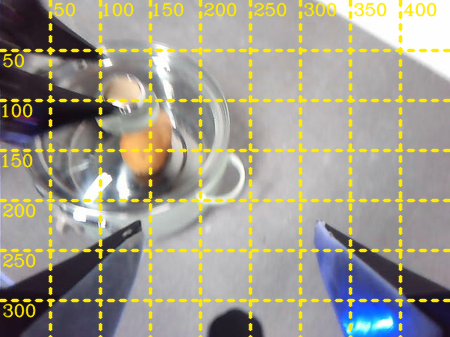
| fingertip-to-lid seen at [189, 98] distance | 32.6 cm |
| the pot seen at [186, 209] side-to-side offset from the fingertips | left 5.3 cm |
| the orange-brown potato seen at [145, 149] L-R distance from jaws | left 10.8 cm |
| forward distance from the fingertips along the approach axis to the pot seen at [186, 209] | 22.3 cm |
